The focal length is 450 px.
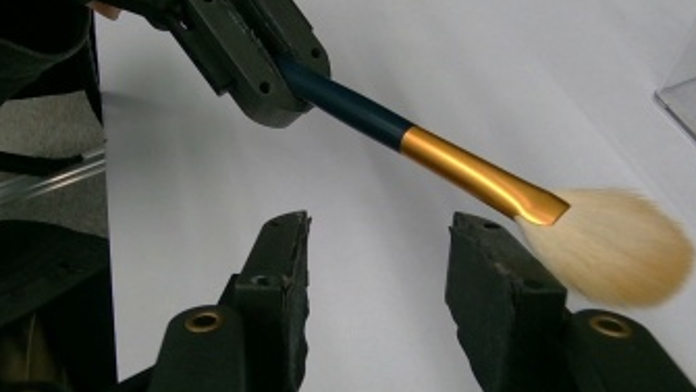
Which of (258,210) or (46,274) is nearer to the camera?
(258,210)

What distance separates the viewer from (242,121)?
299 mm

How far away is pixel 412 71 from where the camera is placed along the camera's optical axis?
0.977 feet

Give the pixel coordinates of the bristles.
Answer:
(609, 247)

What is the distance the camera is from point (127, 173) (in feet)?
0.952

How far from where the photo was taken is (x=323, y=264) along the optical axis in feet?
0.764

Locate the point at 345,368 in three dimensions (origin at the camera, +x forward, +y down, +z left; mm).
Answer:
(203, 79, 1)

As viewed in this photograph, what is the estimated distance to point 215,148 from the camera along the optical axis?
11.44 inches

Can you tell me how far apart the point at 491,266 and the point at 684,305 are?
171 mm

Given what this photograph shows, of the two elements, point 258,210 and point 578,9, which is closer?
point 258,210

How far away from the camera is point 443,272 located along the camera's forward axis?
0.219 m

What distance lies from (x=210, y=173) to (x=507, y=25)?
0.710ft

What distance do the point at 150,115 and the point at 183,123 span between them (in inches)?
1.17

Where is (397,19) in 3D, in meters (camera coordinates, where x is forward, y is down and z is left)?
(0.328, -0.126, -0.035)

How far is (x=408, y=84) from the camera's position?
293 millimetres

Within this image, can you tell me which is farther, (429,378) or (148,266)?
(148,266)

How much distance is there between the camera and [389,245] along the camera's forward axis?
9.15 inches

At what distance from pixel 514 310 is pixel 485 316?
0.037ft
